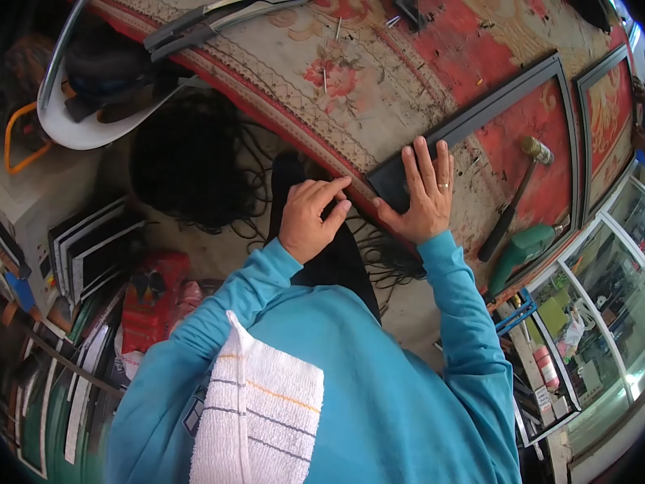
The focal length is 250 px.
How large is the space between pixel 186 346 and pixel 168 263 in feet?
4.044

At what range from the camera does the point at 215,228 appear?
128.5 cm

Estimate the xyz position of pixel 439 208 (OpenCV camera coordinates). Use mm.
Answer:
(177, -49, 341)

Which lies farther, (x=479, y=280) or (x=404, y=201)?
(x=479, y=280)

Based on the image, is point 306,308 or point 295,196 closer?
point 295,196

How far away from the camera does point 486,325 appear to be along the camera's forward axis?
0.302m

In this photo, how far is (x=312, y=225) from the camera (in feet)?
1.104

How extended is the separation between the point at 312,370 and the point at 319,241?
189 millimetres

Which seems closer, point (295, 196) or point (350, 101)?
point (350, 101)

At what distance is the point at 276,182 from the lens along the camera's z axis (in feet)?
3.306

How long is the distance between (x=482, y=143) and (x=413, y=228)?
200 mm

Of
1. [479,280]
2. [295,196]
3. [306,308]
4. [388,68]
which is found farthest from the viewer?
[479,280]

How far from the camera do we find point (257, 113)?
0.977ft

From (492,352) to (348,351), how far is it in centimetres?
21.4

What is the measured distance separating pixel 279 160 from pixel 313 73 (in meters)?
0.730

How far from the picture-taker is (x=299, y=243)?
0.346 meters

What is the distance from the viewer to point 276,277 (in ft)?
1.133

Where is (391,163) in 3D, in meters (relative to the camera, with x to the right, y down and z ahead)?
(0.100, -0.113, 0.338)

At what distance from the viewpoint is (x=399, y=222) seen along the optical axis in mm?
372

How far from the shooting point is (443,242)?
0.362 meters

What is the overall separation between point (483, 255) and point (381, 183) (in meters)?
0.324

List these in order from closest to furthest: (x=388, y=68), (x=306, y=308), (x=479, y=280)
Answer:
(x=388, y=68) → (x=306, y=308) → (x=479, y=280)

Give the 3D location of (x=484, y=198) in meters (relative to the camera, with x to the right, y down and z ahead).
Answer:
(0.314, -0.080, 0.400)
